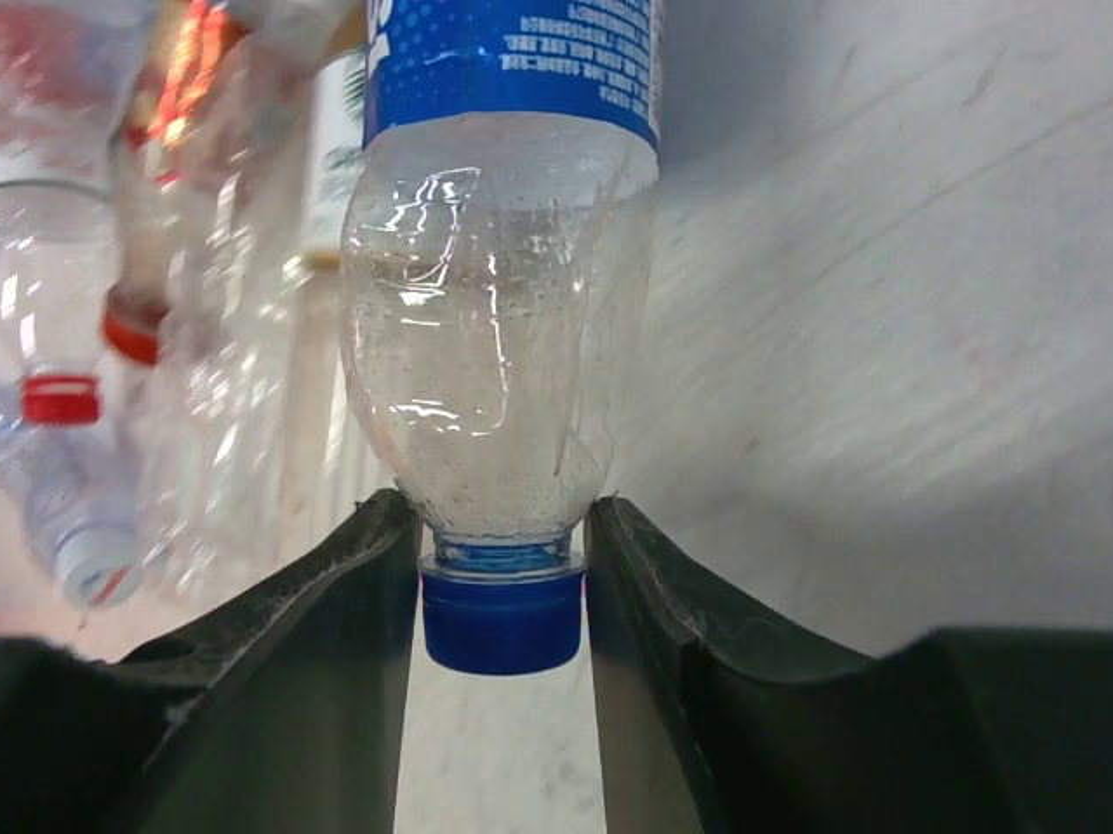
> Which is smaller in real life, the white cap at (x=96, y=563) or the blue cap at (x=505, y=621)?
The blue cap
> What horizontal direction, left or right, takes the blue cap at (x=505, y=621) to the white cap at (x=96, y=563) in this picture?
Left
> Does sliding the white cap at (x=96, y=563) across to the blue-capped bottle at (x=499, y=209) bring it closer to the camera or take it farther from the camera?
Closer
> which way does the blue-capped bottle need to move to get to the white cap at (x=96, y=563)? left or right?
Left
> When the white cap at (x=96, y=563) is the comparison point, does the blue cap at (x=505, y=621) sit farther from the camera or closer to it?
Closer
> Picture-wise, is the blue-capped bottle up or down from the white cap at (x=96, y=563)?
Up
